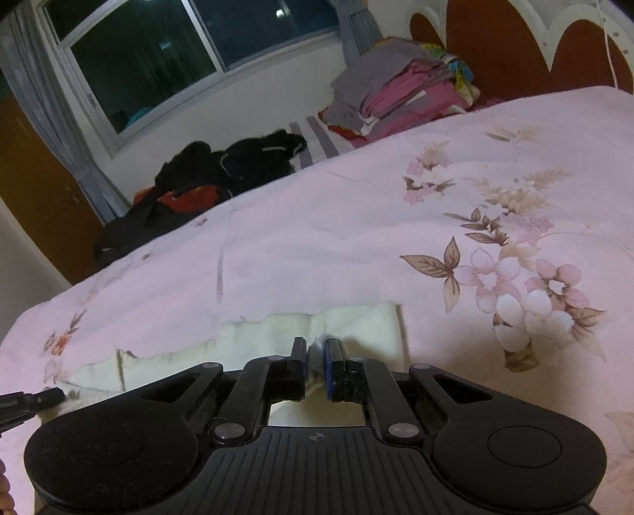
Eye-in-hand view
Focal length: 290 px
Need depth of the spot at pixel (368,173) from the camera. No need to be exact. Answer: 33 centimetres
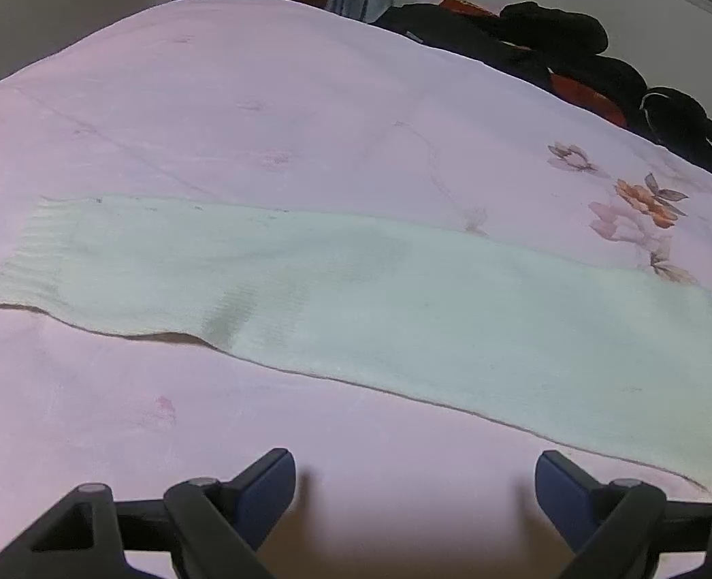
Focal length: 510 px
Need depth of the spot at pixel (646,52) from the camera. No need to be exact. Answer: 145 centimetres
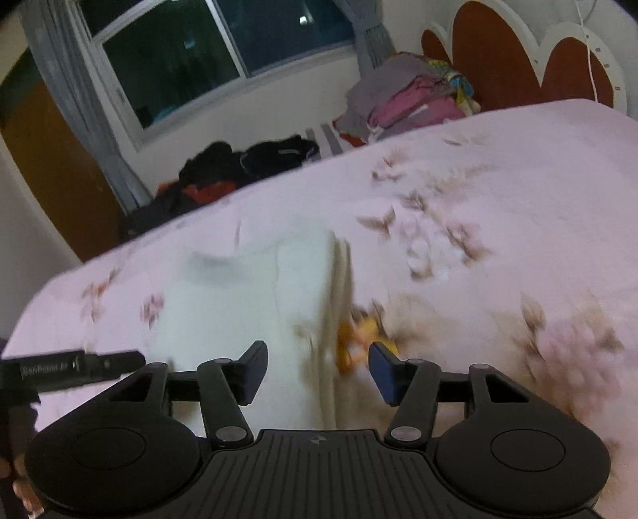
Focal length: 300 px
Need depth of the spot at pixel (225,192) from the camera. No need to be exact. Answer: 117 centimetres
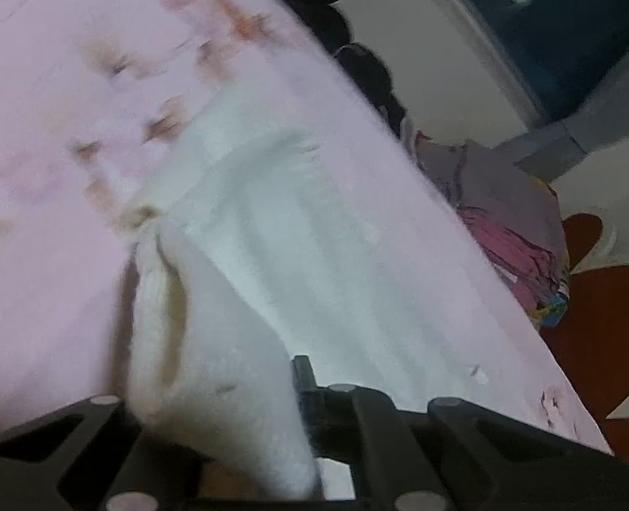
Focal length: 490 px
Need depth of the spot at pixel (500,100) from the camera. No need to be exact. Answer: 182 centimetres
